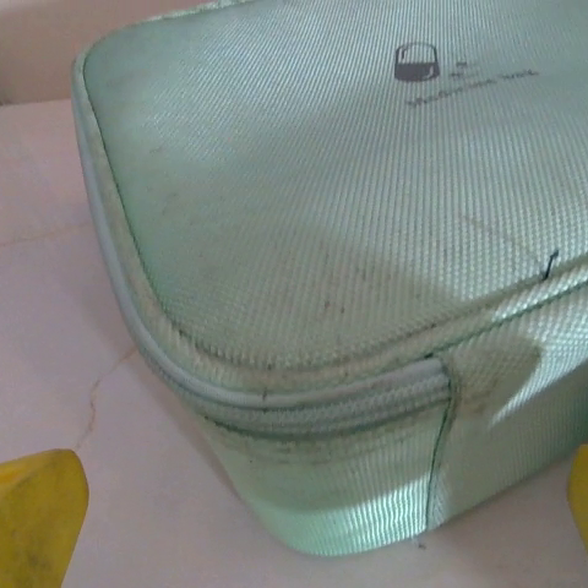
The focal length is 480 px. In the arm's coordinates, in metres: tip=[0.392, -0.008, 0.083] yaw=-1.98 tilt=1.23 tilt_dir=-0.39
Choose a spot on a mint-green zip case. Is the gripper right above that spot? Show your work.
Mint-green zip case: at (390, 245)
Where the gripper would land: (324, 472)
Offset right in the image ≈ 0.017 m
Offset up in the image ≈ 0.042 m
Image right, in the arm's axes = (cos(yaw), sin(yaw)) = (cos(-1.98), sin(-1.98)) = (-0.398, -0.917)
Image up, in the arm's axes = (-sin(yaw), cos(yaw)) = (0.917, -0.398)
Move = offset right × image right + offset up × image up = 0.017 × (-0.398, -0.917) + 0.042 × (0.917, -0.398) = (0.032, -0.032) m
Goal = tip + move = (0.392, -0.008) + (0.032, -0.032) = (0.424, -0.040) m
Distance to move = √(0.032² + (-0.032)²) = 0.045 m
Lined up (within 0.02 m)? 0.045 ≥ 0.02, so no
